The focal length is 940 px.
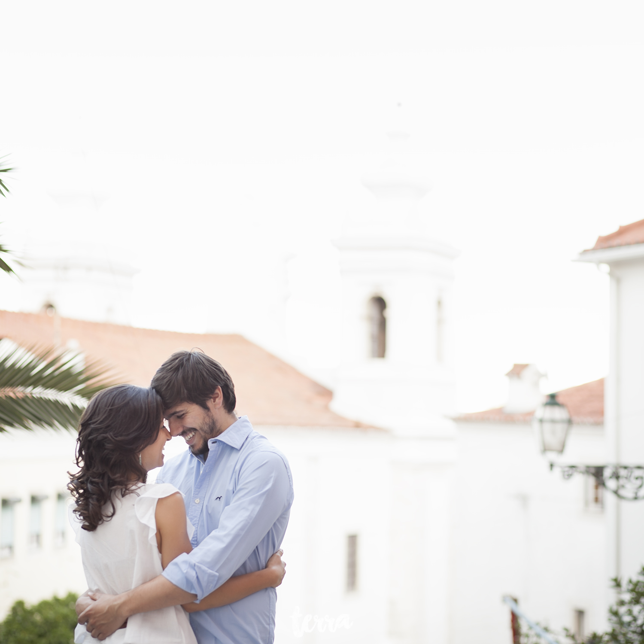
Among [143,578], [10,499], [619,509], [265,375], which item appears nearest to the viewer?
[143,578]

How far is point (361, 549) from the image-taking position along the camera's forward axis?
23859 millimetres

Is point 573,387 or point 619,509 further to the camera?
point 573,387

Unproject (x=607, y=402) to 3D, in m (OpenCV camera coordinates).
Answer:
(3.87, 1.10, 12.73)

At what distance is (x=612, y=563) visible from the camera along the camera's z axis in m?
12.0

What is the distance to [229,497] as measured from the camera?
286cm

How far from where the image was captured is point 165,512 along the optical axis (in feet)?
8.72

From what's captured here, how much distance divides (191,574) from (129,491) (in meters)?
0.29

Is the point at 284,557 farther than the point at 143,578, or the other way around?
the point at 284,557

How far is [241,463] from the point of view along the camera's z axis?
9.31 ft

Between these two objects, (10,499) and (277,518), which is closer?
(277,518)

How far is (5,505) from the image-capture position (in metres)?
16.2

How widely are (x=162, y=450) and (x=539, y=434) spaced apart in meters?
6.87

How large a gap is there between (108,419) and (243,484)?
0.43 metres

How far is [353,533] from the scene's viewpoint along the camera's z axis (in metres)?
23.7

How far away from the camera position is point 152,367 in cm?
2230

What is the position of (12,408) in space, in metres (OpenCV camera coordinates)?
(-1.92, 0.54, 5.83)

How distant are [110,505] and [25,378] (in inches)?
136

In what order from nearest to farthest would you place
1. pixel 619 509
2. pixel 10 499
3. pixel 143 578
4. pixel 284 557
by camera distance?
pixel 143 578 → pixel 619 509 → pixel 10 499 → pixel 284 557

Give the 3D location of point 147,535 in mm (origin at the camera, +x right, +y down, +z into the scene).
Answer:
(-493, 603, 2656)

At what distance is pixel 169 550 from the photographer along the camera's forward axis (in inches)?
105

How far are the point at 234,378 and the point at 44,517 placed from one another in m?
8.49

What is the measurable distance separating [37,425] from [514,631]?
12.1 feet
